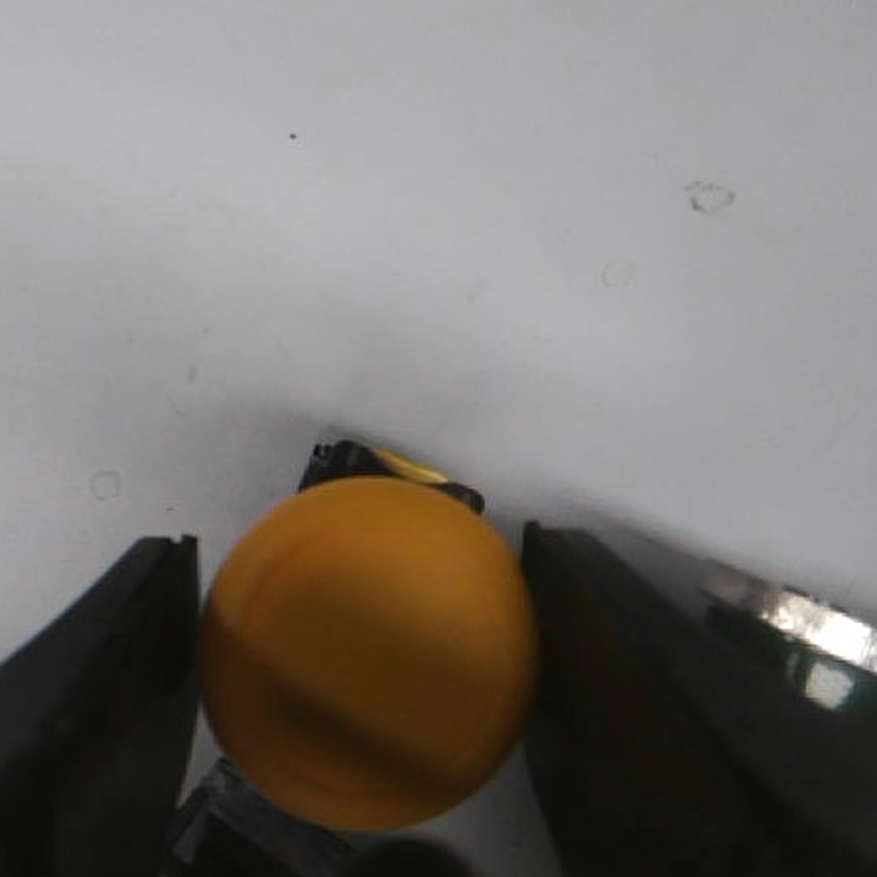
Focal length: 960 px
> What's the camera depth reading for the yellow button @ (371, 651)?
0.106 metres.
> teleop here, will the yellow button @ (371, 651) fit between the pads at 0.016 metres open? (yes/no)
No.
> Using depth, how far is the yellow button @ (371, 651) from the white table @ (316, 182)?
0.103 metres.
